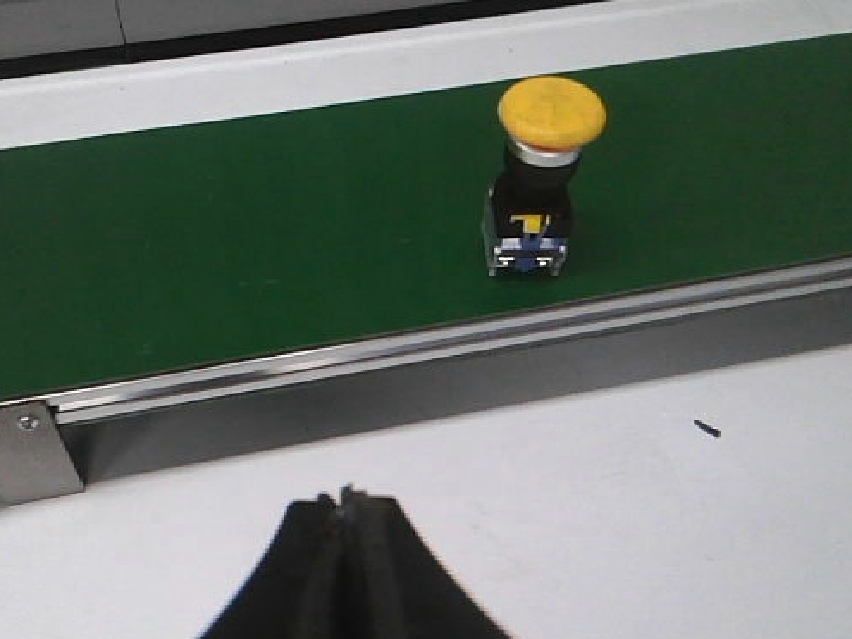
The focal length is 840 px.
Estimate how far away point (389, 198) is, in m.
0.387
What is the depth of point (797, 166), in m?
0.399
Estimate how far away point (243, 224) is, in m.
0.377
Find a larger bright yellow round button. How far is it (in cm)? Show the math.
Position in the image: (548, 111)
Edges: (500, 113), (605, 113)
Size in the image = 605 - 500 = 105 px
Physical size: about 3.8 cm
Depth = focal length * physical size / size in the image = 840 * 3.8 / 105 = 30.4 cm
